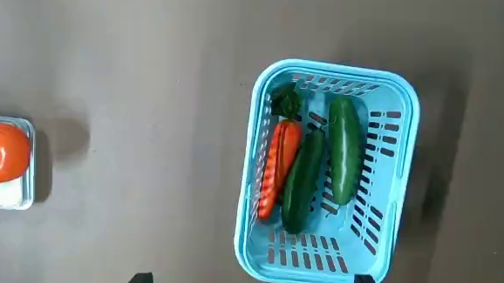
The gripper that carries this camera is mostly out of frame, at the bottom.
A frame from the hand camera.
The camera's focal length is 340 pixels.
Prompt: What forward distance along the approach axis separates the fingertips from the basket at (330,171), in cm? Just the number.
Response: 39.0

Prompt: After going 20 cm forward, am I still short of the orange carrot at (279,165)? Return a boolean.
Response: True

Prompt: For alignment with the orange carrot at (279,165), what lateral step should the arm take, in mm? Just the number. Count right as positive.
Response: 14

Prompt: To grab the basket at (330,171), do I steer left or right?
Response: right

